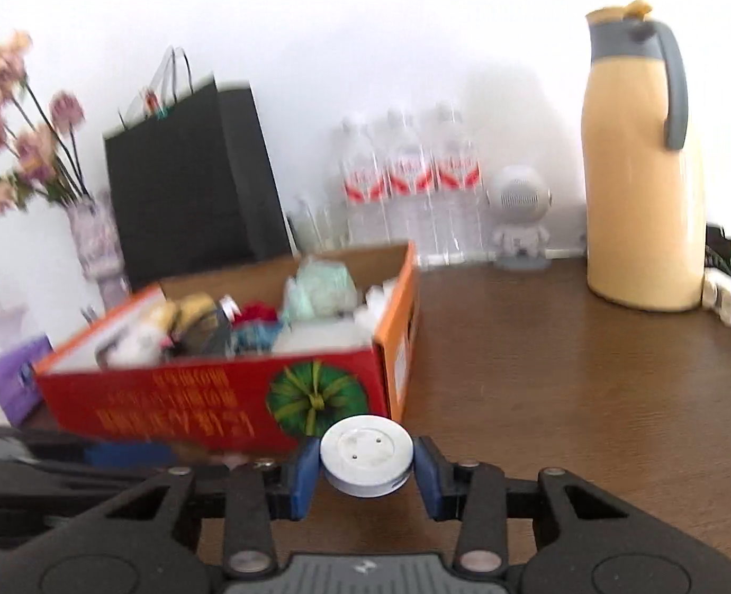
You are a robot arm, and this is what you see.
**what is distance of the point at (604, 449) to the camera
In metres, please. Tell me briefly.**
Roughly 0.177 m.

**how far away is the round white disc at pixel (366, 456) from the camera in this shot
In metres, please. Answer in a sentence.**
That's 0.125 m.

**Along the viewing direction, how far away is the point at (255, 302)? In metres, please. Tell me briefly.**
About 0.438 m from the camera.

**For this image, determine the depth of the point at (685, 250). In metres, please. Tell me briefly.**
Looks like 0.286 m.

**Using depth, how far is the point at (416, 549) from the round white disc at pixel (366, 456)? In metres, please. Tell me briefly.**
About 0.065 m apart.

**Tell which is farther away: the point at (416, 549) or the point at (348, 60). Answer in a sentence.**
The point at (348, 60) lies farther out.

